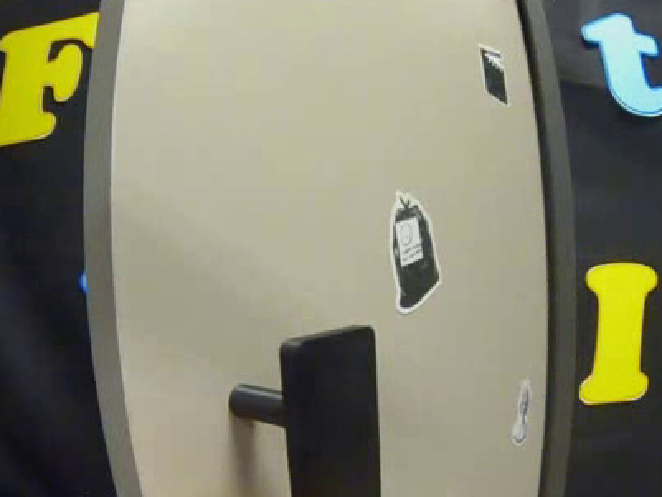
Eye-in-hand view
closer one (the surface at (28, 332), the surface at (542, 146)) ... The surface at (542, 146).
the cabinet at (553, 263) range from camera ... 14.0 inches.
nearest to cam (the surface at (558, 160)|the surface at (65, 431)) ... The surface at (558, 160).
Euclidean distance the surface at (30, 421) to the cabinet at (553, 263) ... 36.5 inches.
